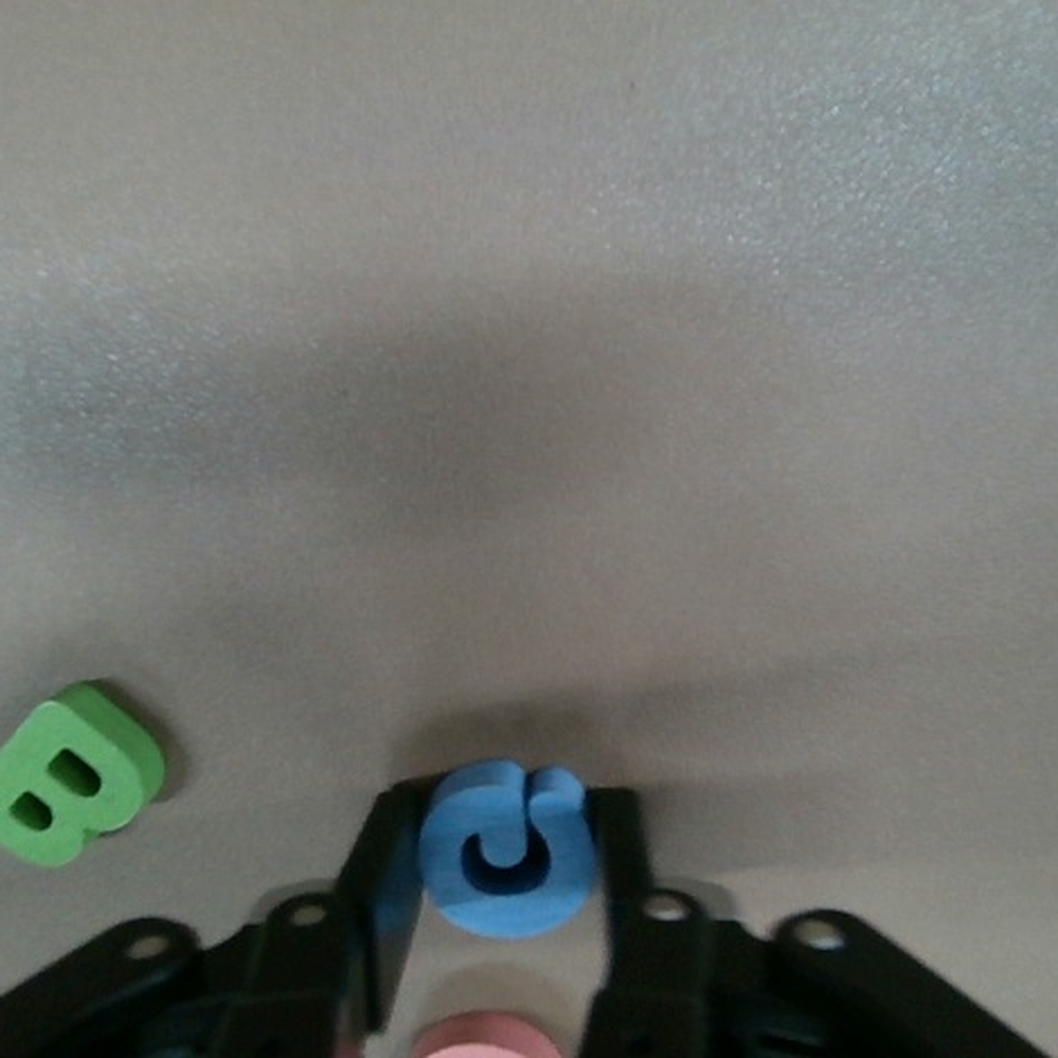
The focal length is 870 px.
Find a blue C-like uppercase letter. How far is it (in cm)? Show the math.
Location: (500, 852)
Edges: (506, 761), (506, 937)
Span in the image = 937 - 761 = 176 px
Real span ≈ 3.0 cm
Distance from the camera = focal length × real span / span in the image = 870 × 3.0 / 176 = 14.8 cm
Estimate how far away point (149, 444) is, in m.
0.142
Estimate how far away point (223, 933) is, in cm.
16.6
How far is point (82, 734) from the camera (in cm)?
14.8
